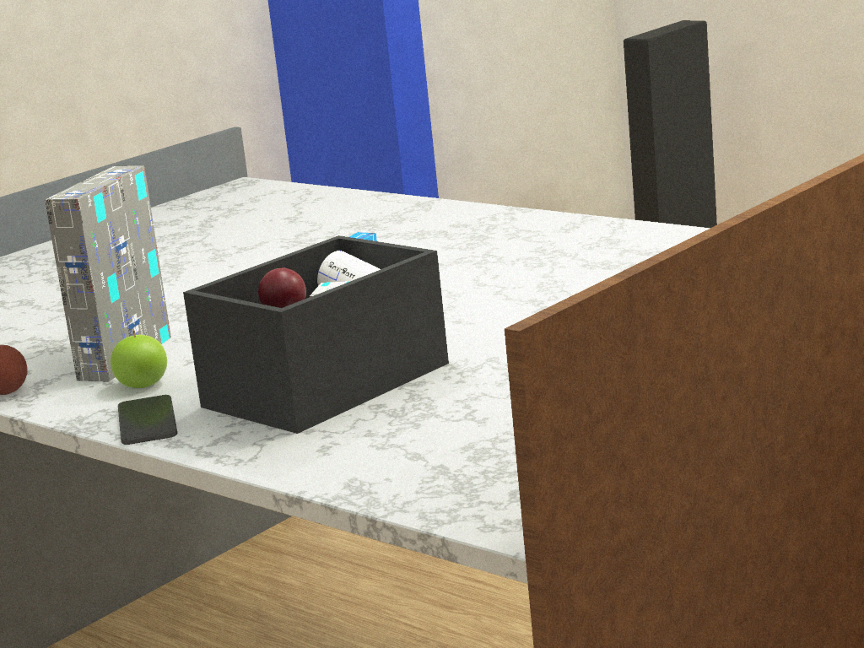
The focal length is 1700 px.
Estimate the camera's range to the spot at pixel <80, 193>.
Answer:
approx. 2.48 metres
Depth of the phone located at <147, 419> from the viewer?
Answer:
approx. 2.34 metres
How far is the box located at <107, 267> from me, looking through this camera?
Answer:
approx. 2.52 metres
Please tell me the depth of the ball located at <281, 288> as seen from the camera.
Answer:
approx. 2.35 metres
